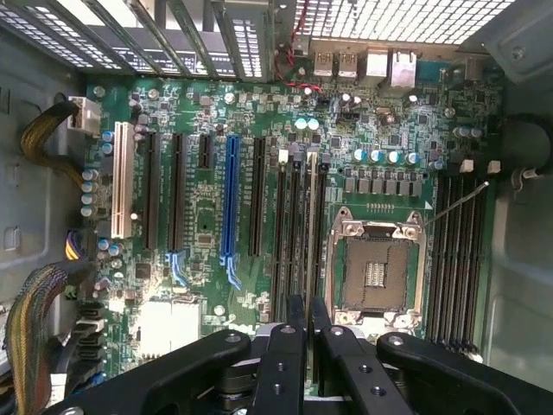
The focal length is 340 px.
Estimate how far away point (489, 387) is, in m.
0.078
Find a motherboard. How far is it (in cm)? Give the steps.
Position in the image: (235, 196)
Edges: (90, 227), (492, 208)
Size in pixels = √((492 - 90)² + (227 - 208)²) = 402 px
Physical size ≈ 31.0 cm
Depth = focal length · physical size / size in pixels = 340 · 31.0 / 402 = 26.2 cm
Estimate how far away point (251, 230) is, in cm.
25.7
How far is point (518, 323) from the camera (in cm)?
23.7
